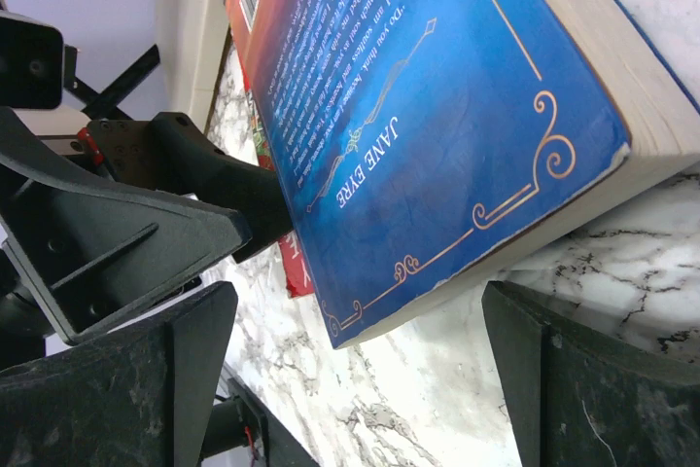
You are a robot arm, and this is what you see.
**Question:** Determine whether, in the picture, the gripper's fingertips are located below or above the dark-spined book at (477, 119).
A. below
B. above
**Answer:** A.

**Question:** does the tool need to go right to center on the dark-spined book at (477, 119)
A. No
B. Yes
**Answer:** B.

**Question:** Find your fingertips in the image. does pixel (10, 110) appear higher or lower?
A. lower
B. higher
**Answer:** B.

